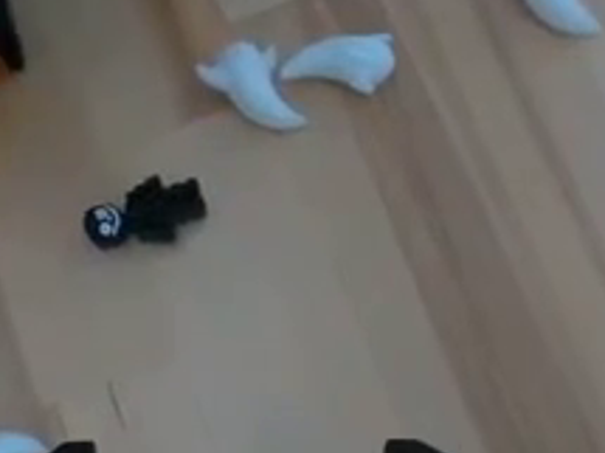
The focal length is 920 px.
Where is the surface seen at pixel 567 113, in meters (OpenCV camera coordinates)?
(0.075, -0.032, 0.287)

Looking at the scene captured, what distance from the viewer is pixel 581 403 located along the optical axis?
0.856 ft

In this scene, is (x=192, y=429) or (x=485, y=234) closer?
(x=192, y=429)

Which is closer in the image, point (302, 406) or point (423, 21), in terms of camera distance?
point (302, 406)

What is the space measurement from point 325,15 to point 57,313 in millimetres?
123

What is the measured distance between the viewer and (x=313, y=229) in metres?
0.273

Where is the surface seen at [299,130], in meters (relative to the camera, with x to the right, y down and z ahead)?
(-0.002, -0.028, 0.282)

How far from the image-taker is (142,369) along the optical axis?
257mm

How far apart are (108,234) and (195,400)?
0.054m

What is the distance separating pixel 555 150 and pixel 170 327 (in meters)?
0.123

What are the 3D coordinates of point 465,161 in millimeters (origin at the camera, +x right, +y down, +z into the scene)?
(46, -18, 281)

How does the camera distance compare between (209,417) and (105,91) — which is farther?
(105,91)

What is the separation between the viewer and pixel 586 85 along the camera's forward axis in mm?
290

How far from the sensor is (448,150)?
282 millimetres

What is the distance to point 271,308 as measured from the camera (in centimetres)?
26.5

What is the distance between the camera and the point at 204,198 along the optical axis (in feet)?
0.881

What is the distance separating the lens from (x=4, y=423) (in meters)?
0.250

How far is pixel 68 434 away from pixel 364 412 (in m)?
0.083

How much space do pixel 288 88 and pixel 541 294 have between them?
9.5 cm

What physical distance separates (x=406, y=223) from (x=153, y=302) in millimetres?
77

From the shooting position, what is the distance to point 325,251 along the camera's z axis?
0.888ft
